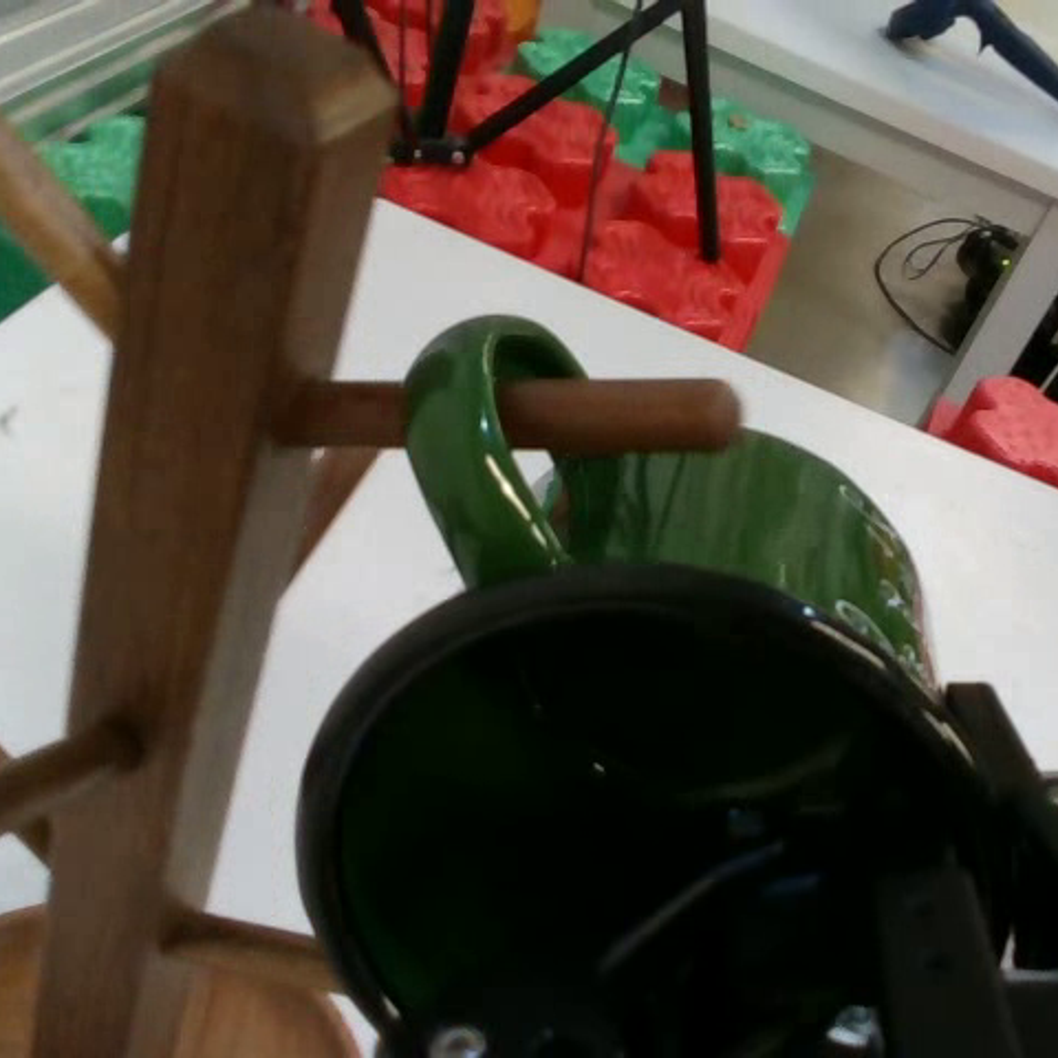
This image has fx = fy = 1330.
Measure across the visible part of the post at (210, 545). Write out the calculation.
Real span ≈ 2.9 cm
Edge pixels: (95, 520), (291, 563)
Span in the image = sqrt((291 - 95)^2 + (563 - 520)^2) = 201 px
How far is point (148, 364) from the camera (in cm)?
17.8
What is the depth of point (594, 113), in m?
1.154
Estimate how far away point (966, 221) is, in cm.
268.5
